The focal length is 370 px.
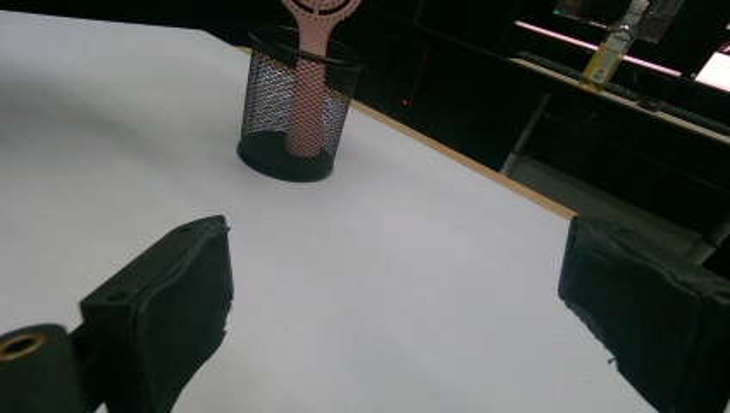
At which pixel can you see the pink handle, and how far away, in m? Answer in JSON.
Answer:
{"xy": [303, 104], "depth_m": 0.269}

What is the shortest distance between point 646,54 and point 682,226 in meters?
0.668

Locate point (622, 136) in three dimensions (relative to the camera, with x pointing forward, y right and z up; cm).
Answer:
(149.1, 104.2, 28.5)

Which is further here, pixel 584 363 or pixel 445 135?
pixel 445 135

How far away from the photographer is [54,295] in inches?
6.24

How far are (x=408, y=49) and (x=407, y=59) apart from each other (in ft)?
0.181

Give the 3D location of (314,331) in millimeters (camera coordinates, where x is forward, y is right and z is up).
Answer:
(183, -24, -61)

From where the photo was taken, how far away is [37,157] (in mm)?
231

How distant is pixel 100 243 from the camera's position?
0.189 metres

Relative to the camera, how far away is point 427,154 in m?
0.449

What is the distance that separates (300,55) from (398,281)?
0.161m

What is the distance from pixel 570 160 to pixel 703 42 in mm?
560

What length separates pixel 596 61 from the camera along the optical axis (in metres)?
1.096

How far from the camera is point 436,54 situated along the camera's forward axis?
1.832 meters

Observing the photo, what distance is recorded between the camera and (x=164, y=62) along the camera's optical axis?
44.6cm

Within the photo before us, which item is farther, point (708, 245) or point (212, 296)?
point (708, 245)

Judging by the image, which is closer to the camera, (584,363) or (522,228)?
(584,363)

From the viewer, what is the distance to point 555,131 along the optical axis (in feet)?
5.204

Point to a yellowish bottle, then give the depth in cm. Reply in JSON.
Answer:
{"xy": [606, 52], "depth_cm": 107.1}
